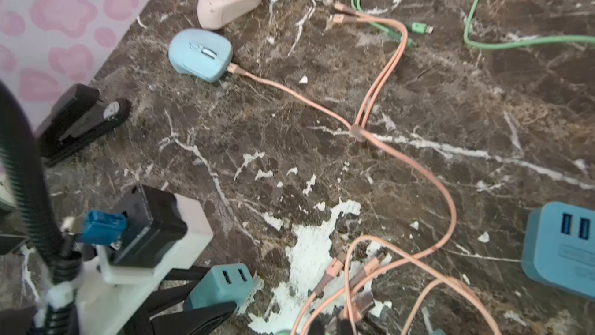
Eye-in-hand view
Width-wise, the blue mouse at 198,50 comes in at 2 inches.
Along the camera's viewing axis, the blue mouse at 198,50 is 15 inches out.
